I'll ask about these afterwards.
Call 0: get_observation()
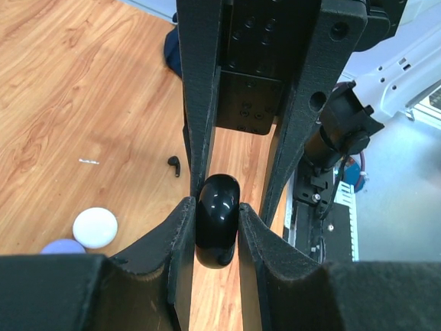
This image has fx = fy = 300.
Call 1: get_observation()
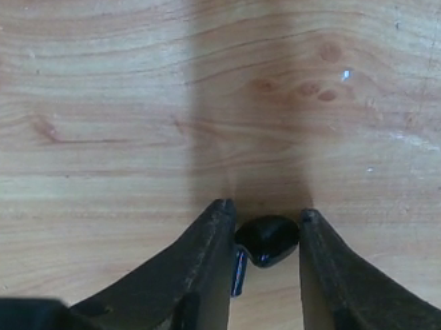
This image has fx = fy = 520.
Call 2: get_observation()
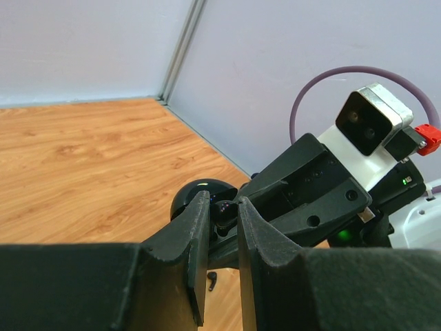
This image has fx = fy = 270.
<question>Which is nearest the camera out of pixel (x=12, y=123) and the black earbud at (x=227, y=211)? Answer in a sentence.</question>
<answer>Pretty sure it's the black earbud at (x=227, y=211).</answer>
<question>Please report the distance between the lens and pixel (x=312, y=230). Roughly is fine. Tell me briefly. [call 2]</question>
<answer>About 19 centimeters.</answer>
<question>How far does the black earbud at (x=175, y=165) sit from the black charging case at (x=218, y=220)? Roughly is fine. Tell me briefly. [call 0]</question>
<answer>Around 32 centimeters, point to point.</answer>
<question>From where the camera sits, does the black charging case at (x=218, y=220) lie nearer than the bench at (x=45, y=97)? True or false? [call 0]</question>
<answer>True.</answer>
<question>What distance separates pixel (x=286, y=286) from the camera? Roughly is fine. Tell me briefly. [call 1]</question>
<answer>About 16 centimeters from the camera.</answer>
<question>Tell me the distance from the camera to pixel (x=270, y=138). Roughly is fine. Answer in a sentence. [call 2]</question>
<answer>It's roughly 79 centimeters from the lens.</answer>
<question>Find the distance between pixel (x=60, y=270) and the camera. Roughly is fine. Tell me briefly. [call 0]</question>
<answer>3 centimeters, roughly.</answer>
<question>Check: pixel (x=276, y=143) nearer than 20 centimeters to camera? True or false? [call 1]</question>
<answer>True.</answer>
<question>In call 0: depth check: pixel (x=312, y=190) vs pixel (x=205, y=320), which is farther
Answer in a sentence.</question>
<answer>Pixel (x=312, y=190) is farther.</answer>
